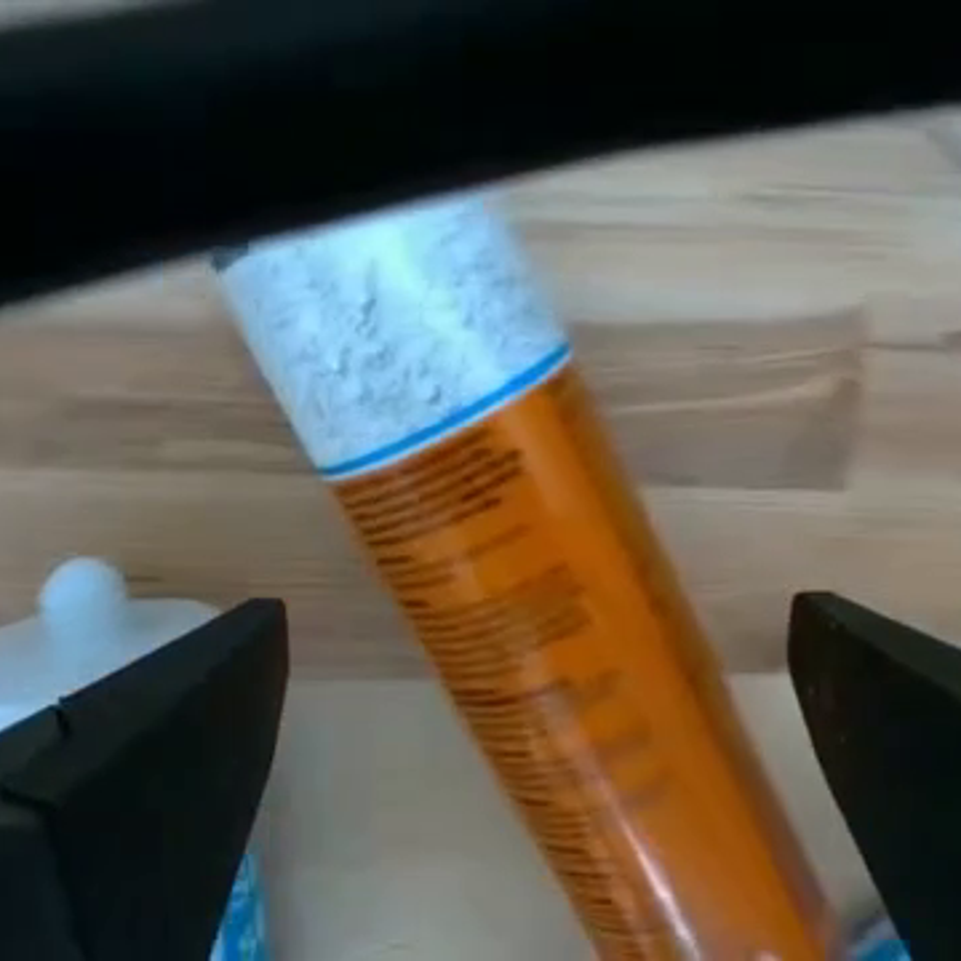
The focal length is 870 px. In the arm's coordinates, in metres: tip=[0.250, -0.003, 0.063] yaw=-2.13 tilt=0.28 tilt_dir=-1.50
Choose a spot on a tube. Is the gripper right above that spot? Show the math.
Tube: at (529, 599)
Spot straight below the gripper: (489, 574)
Error right in the image ≈ 0.007 m
Error up in the image ≈ -0.005 m
Image right, in the arm's axes = (cos(yaw), sin(yaw)) = (cos(-2.13), sin(-2.13)) = (-0.531, -0.848)
Image up, in the arm's axes = (-sin(yaw), cos(yaw)) = (0.848, -0.531)
Move = error right × image right + error up × image up = 0.007 × (-0.531, -0.848) + (-0.005) × (0.848, -0.531) = (-0.008, -0.003) m
Target = tip + move = (0.250, -0.003) + (-0.008, -0.003) = (0.242, -0.006) m
Length of the move = √((-0.008)² + (-0.003)²) = 0.009 m
Lined up (within 0.02 m)? 0.009 < 0.02, so yes
